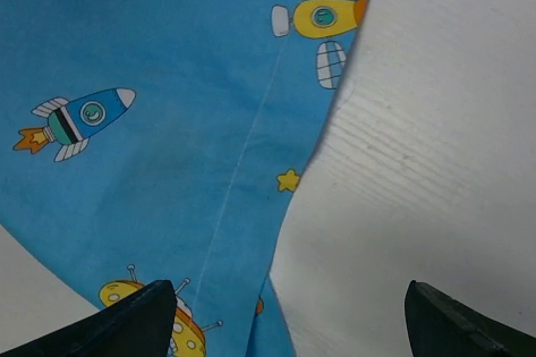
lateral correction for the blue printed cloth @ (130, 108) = left 84 mm
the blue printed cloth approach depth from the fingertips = 121 mm
